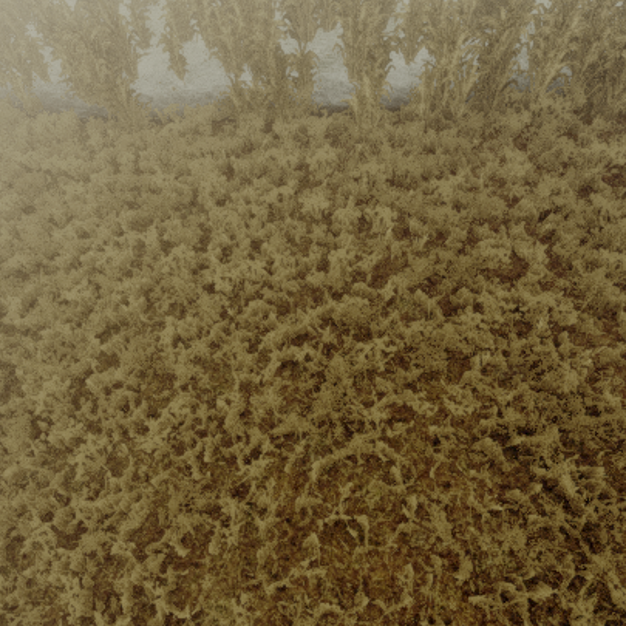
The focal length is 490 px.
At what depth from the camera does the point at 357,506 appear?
22.3 feet

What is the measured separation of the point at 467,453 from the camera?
7.10m

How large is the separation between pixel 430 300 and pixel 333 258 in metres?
1.64

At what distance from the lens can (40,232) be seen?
8868mm

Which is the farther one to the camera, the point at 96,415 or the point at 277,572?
the point at 96,415

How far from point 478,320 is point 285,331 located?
282cm

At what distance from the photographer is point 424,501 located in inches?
270

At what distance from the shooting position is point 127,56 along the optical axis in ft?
36.6

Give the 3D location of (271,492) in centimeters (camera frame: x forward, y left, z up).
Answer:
(666, 58, -227)

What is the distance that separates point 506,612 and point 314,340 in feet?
12.9

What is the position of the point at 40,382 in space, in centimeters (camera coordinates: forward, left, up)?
(720, 414, -105)

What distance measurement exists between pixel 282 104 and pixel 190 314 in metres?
4.79

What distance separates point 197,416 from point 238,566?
1987mm

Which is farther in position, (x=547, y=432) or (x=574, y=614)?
(x=547, y=432)

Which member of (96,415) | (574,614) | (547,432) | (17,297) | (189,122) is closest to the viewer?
(574,614)

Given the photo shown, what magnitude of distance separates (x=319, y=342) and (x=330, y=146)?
4402mm

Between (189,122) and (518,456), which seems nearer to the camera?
(518,456)

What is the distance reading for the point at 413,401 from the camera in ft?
24.2

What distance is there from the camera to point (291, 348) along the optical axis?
753cm

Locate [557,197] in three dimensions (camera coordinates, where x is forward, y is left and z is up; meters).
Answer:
(8.27, -3.83, 1.90)

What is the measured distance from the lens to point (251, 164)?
949 centimetres

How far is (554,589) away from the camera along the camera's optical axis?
639 centimetres

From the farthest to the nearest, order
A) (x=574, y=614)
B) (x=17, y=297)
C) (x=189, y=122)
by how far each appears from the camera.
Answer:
(x=189, y=122) > (x=17, y=297) > (x=574, y=614)
